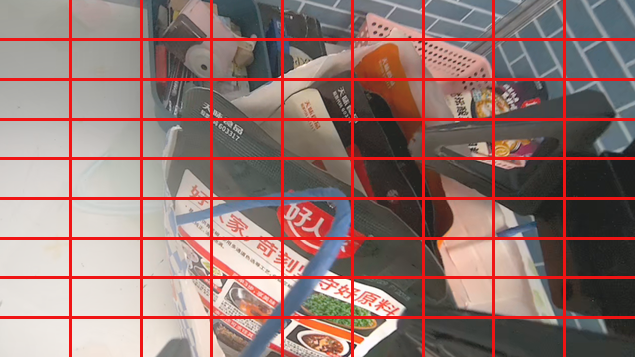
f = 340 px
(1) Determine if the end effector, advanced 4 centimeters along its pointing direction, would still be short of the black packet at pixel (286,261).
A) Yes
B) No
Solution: A) Yes
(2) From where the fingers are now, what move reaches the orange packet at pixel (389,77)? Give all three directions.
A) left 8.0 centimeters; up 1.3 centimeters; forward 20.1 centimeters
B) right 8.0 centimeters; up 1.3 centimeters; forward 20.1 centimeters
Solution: B) right 8.0 centimeters; up 1.3 centimeters; forward 20.1 centimeters
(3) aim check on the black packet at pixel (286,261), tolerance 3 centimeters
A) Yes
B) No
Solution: B) No
